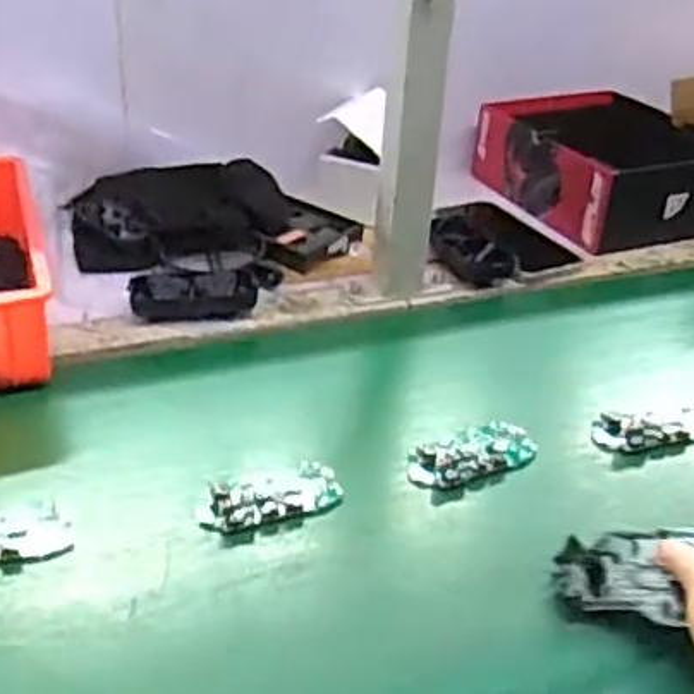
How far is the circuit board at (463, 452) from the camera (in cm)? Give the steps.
Edges: (407, 479), (531, 437)
Physical size ≈ 9.5 cm
Size in the image = √((531 − 407)² + (479 − 437)²) = 131 px
Focal length ≈ 950 px
Distance = focal length × physical size ÷ size in the image = 950 × 9.5 ÷ 131 = 68.9 cm
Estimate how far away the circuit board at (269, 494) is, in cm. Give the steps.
Edges: (195, 513), (340, 484)
Physical size ≈ 10.1 cm
Size in the image = √((340 − 195)² + (513 − 484)²) = 148 px
Distance = focal length × physical size ÷ size in the image = 950 × 10.1 ÷ 148 = 64.8 cm
